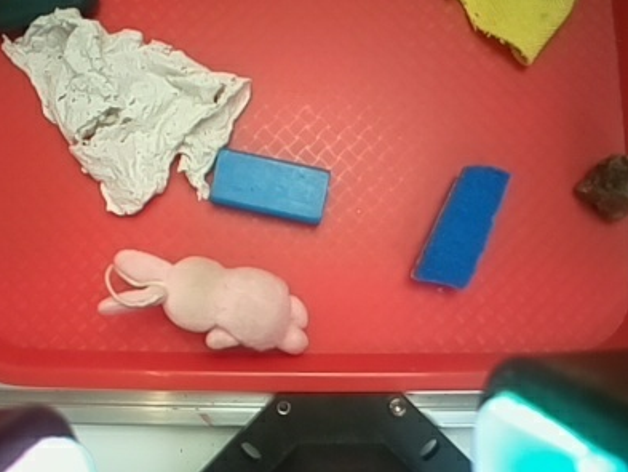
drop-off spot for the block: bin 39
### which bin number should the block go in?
it should go in bin 39.

### Which sits in front relative to the camera, the spot at (502, 53) or the spot at (35, 367)?
spot at (35, 367)

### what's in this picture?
a robot's view of a tray holding a crumpled white piece of material, a pink plush toy, two blue pieces, a bit of yellow cloth and a brown lump.

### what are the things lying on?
they're on a red plastic tray with a textured surface.

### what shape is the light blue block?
a rectangular block

